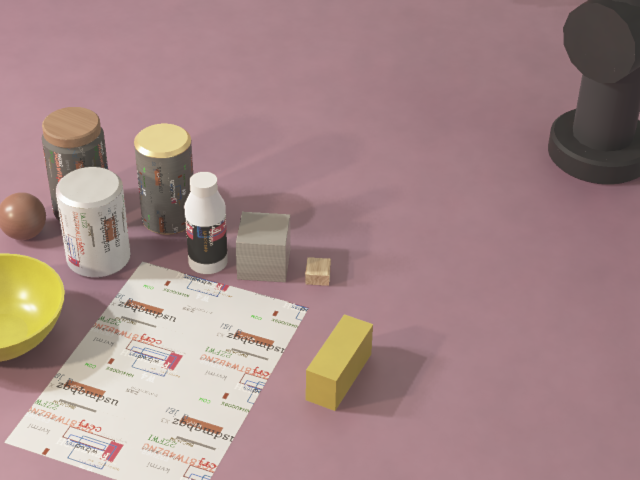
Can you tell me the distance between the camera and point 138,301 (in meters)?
1.381

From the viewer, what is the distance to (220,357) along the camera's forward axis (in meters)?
1.316

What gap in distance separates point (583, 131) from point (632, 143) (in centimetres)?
6.9

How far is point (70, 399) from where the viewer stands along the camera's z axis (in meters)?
1.266

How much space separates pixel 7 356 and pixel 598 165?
76.0 centimetres

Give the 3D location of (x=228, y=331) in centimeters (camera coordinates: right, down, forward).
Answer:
(-10.1, 10.1, 134.6)

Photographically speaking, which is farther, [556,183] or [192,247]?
[556,183]

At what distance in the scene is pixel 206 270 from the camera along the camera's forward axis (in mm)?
1415

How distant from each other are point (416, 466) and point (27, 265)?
48.8 cm

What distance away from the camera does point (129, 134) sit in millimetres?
1631

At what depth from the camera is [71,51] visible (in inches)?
70.46

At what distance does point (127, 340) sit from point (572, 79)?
0.787m

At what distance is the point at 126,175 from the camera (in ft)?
5.124

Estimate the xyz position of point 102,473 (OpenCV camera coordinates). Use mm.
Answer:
(-212, 228, 1192)

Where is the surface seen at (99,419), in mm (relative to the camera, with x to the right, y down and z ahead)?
(-225, 183, 1245)

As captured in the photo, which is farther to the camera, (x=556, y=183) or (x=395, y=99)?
(x=395, y=99)

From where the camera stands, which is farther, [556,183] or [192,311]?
[556,183]

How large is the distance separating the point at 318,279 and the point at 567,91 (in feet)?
1.787

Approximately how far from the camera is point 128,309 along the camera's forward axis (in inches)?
53.97

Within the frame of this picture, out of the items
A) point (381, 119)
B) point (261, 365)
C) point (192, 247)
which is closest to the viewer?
point (261, 365)

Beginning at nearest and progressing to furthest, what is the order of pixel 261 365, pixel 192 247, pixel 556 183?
pixel 261 365
pixel 192 247
pixel 556 183

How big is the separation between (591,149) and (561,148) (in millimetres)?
38

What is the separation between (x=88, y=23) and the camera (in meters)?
1.852
